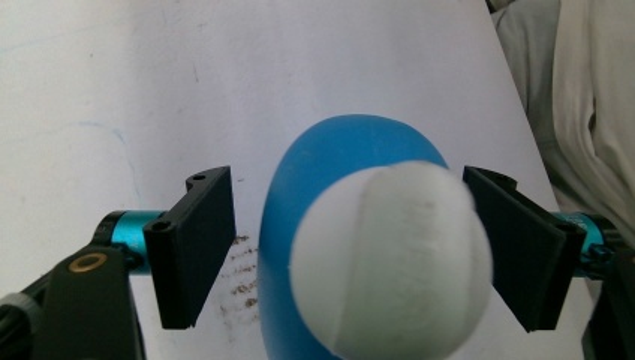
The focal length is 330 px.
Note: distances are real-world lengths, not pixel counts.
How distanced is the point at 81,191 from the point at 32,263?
0.061 metres

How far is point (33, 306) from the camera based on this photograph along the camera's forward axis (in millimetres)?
60

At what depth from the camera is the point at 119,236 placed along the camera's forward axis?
0.077 metres

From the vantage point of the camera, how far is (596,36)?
0.336 m

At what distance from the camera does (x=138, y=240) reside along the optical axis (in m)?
0.076

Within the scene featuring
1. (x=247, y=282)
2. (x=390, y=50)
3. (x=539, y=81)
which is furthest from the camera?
(x=539, y=81)

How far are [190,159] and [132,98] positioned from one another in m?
0.066

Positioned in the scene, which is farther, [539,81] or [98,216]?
[539,81]

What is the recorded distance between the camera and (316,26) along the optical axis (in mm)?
256

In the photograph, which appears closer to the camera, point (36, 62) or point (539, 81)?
point (36, 62)

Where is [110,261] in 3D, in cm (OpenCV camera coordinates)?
(-4.1, 1.6, 6.3)

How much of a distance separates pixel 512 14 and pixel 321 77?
0.968ft

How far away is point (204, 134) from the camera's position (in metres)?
0.245

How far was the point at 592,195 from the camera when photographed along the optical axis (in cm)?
35.2

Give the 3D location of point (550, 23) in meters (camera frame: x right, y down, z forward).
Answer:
(0.265, -0.178, 0.367)

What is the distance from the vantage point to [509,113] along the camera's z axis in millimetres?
253

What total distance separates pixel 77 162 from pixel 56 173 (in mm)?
17
